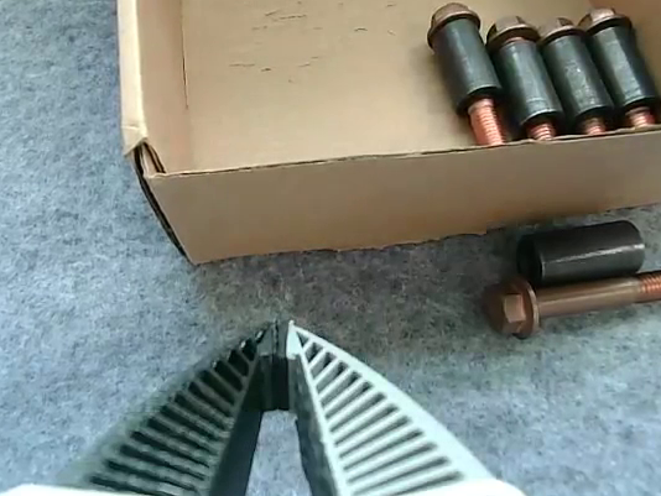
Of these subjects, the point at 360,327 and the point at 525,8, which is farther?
the point at 525,8

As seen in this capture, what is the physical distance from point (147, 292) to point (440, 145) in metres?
0.114

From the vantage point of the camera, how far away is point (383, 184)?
0.149m

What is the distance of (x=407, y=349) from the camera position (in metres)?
0.172

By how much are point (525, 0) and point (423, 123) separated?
0.078 metres

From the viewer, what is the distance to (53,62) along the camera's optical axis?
0.718ft

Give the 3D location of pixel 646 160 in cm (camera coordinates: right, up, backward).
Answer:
(9.0, 2.5, -16.3)

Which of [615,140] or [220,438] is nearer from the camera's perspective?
[220,438]

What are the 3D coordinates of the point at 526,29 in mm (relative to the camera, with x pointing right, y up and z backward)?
(70, 79, -205)

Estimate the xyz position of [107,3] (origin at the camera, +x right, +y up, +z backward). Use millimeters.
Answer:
(-94, 103, -233)

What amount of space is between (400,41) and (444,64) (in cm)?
2.6

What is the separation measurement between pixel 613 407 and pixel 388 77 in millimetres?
137

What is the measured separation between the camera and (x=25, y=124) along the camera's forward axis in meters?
0.206

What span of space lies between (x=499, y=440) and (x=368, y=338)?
0.047 metres

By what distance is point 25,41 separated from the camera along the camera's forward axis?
223mm

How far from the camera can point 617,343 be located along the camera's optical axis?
0.174 meters

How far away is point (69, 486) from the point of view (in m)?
0.074

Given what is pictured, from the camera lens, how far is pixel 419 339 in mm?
173

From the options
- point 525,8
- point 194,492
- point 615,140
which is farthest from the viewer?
point 525,8

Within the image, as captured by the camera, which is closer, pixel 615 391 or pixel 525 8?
pixel 615 391

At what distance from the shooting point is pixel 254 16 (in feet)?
0.751

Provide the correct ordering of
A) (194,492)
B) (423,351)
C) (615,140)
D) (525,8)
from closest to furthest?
(194,492) → (615,140) → (423,351) → (525,8)

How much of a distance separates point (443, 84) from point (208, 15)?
3.93 inches
